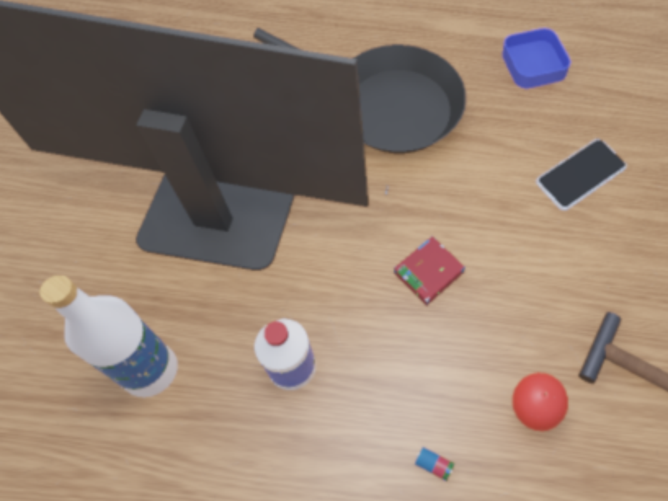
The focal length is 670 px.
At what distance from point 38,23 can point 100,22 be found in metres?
0.080

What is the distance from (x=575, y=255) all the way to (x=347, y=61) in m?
0.551

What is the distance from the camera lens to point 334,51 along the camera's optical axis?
4.194 ft

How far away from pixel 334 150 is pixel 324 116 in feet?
0.235

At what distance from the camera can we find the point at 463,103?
1151 millimetres

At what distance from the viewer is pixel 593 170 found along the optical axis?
1.105m

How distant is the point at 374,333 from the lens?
40.43 inches

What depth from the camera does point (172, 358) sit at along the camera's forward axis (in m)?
1.018

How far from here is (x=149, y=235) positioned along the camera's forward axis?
3.688 feet

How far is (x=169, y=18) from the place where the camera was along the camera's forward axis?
1344 mm

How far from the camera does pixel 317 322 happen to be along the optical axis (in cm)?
104.4

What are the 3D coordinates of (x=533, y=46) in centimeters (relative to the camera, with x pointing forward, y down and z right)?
(124.4, -40.0, 38.6)

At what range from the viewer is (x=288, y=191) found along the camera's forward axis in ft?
3.285

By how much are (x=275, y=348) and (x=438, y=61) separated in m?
0.621

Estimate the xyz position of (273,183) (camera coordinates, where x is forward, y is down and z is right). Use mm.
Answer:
(990, -97, -85)

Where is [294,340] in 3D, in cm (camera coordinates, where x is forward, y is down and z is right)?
(90.4, 11.5, -4.8)
